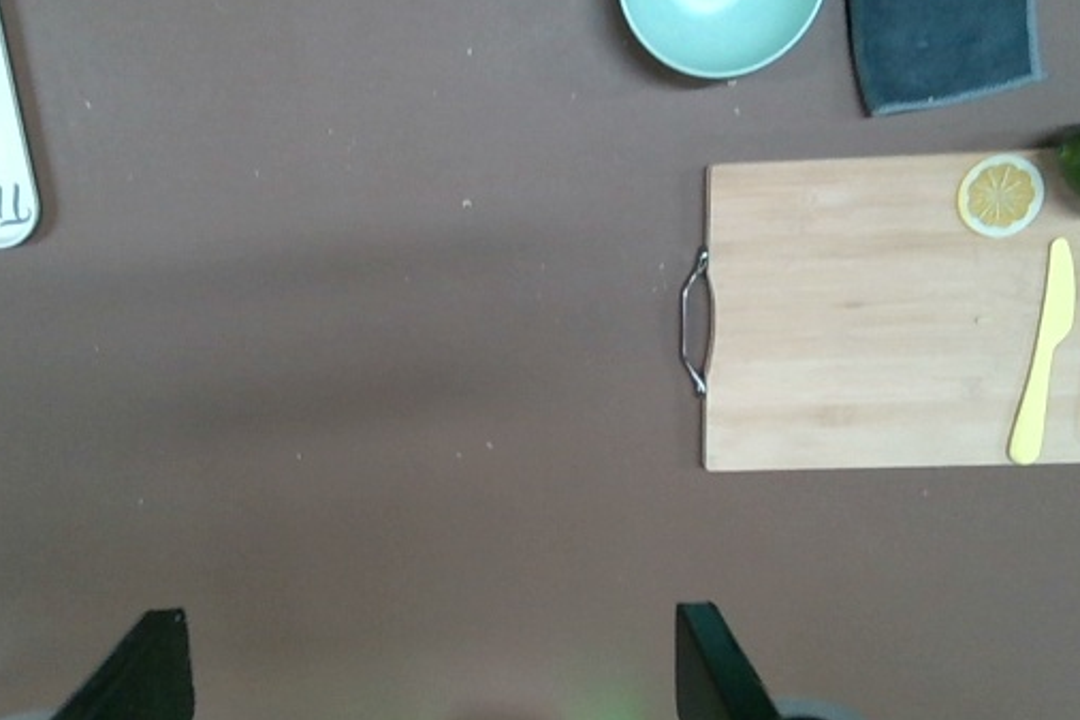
The wooden cutting board @ (871, 345) would vanish from the frame earliest under a pan in which direction, right or left?
Answer: left
To centre the wooden cutting board @ (871, 345), which direction would be productive to pan, left or right?
Answer: right
